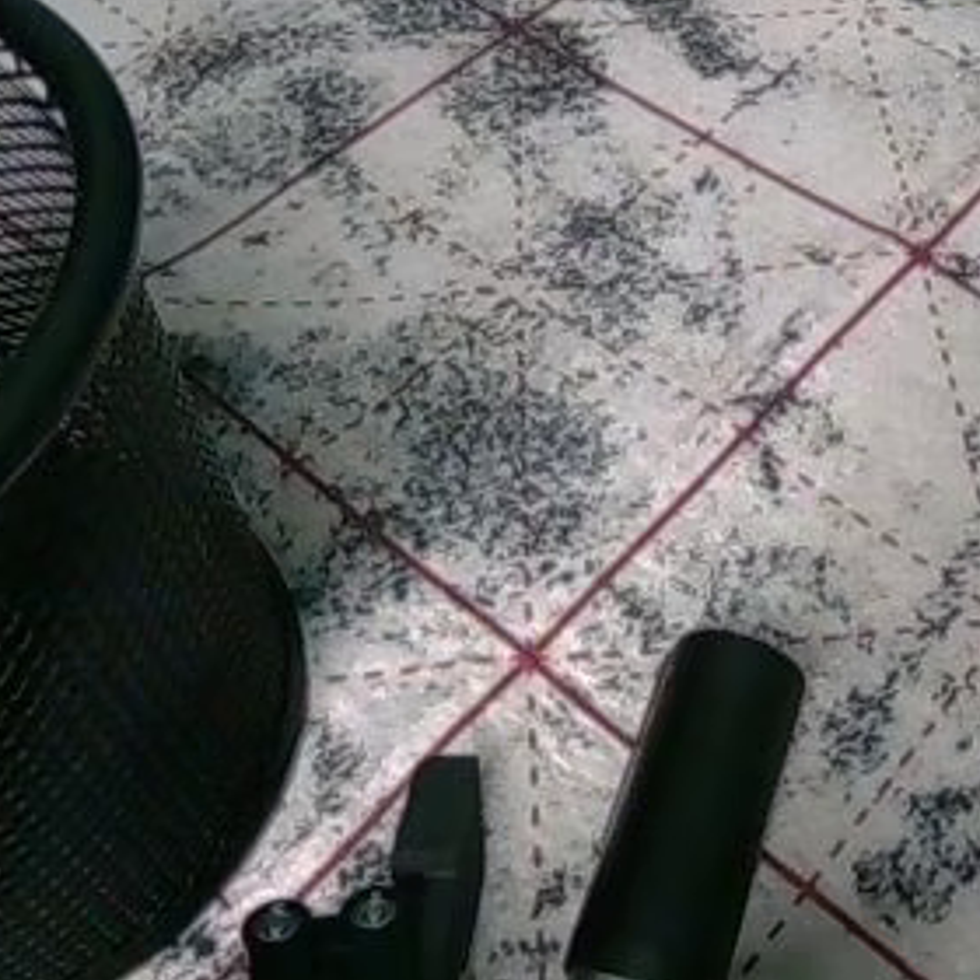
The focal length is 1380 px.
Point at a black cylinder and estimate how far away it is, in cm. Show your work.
Location: (659, 922)
Endpoints: (624, 792), (761, 838)
Apparent span = √((761 - 624)² + (838 - 792)²) = 145 px
Actual span ≈ 1.8 cm
Distance = focal length · actual span / apparent span = 1380 · 1.8 / 145 = 17.1 cm
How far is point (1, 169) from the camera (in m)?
0.153
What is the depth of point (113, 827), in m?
0.150
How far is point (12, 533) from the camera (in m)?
0.115
